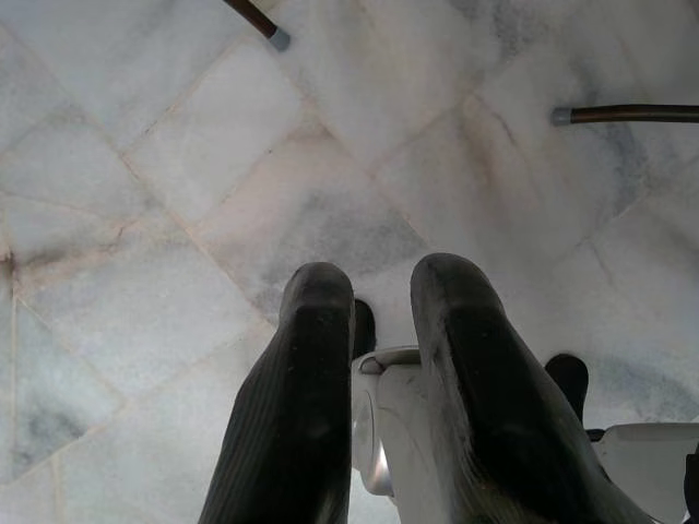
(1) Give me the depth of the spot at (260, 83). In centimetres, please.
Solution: 63.7 centimetres
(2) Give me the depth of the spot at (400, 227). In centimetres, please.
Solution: 64.6 centimetres
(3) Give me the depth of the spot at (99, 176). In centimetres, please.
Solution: 63.5 centimetres
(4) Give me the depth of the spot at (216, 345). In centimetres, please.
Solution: 64.1 centimetres
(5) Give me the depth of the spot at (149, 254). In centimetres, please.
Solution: 63.7 centimetres
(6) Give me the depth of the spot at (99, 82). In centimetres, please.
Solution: 63.2 centimetres
